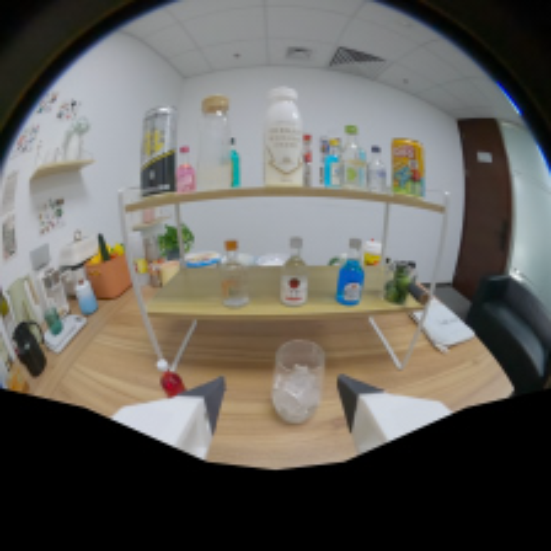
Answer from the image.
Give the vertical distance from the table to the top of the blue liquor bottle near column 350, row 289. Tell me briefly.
It reaches 25.5 cm.
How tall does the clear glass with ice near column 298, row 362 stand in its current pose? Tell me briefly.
I'd say 13.4 cm.
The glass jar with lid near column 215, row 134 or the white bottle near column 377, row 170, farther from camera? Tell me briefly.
The farther one is the white bottle.
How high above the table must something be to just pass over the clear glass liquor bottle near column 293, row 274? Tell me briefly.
It reaches 22.8 cm.
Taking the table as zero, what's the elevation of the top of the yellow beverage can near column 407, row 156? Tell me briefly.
It reaches 41.2 cm.
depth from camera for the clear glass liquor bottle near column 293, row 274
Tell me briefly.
Depth: 29.5 cm.
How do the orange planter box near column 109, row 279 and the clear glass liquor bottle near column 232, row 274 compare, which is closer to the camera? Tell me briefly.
The clear glass liquor bottle, by the look of it.
